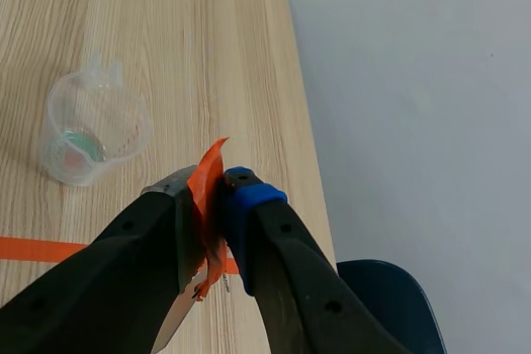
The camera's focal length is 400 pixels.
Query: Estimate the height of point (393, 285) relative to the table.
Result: roughly 2.0 inches
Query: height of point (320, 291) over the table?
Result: roughly 13.8 inches
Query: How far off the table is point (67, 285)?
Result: roughly 12.9 inches
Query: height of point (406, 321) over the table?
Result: roughly 2.1 inches
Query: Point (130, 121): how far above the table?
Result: roughly 2.5 inches
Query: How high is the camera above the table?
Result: roughly 15.7 inches
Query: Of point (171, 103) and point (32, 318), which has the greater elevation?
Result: point (32, 318)
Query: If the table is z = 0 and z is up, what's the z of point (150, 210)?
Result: roughly 12.4 inches
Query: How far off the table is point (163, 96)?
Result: roughly 0.0 inches
